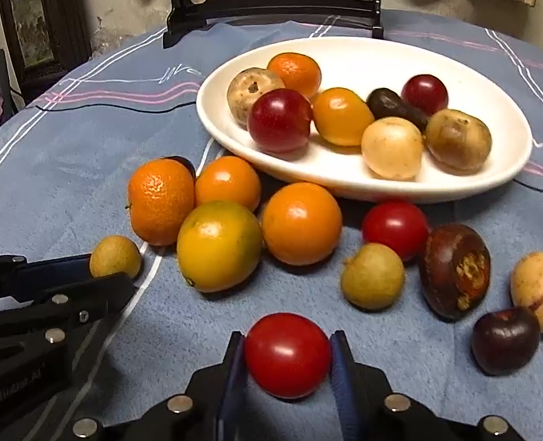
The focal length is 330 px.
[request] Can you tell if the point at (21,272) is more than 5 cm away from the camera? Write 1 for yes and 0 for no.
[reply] 1
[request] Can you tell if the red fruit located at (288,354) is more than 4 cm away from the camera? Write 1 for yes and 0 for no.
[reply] 1
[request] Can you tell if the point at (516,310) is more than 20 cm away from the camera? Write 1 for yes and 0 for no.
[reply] 0
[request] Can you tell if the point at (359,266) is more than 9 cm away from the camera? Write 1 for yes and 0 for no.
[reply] 1
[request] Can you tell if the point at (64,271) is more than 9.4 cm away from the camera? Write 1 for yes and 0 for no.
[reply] 1
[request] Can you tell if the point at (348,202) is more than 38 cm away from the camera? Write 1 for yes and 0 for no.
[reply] 0
